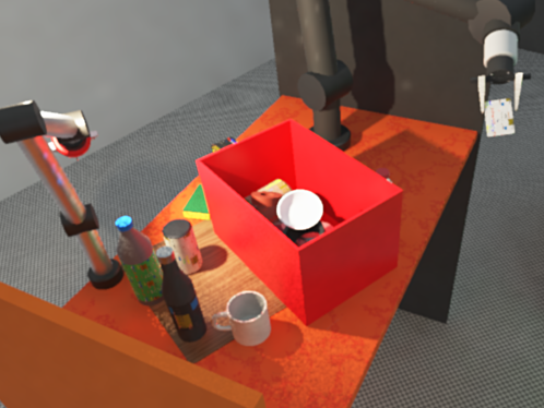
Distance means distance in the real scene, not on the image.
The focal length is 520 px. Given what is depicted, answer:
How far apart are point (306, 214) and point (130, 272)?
1.254ft

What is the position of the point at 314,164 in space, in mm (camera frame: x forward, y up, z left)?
(1272, 96, -103)

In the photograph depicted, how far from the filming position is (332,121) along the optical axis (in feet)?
4.904

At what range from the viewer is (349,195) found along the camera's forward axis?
3.928 feet

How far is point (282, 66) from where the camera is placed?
177.6 cm

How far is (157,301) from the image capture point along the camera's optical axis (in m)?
1.158

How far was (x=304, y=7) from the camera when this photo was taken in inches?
52.15

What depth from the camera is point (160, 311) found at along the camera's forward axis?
114.4cm

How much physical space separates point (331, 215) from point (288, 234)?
0.231 meters

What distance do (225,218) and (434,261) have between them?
1067mm

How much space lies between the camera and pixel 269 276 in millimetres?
1119

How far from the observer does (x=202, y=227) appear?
1.345 metres

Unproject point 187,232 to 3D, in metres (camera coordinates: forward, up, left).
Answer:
(1.153, -0.064, 0.182)

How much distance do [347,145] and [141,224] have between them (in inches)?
64.86
